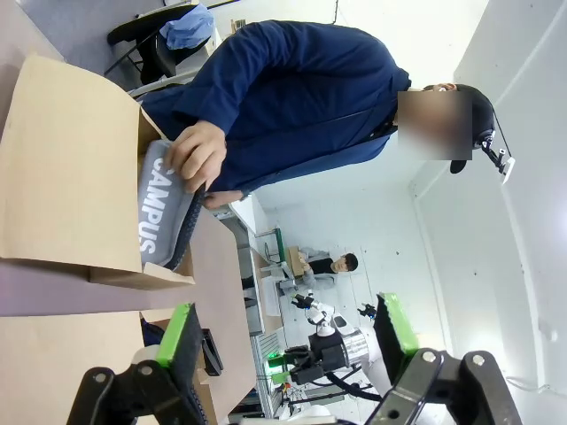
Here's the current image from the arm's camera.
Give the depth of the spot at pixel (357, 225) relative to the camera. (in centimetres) 369.3
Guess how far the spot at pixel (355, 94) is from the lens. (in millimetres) 662
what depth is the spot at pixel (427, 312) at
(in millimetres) 3229
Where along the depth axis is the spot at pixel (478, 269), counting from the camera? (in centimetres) 245.9
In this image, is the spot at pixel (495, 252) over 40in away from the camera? Yes.
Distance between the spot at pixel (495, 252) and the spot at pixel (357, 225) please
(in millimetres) 1734
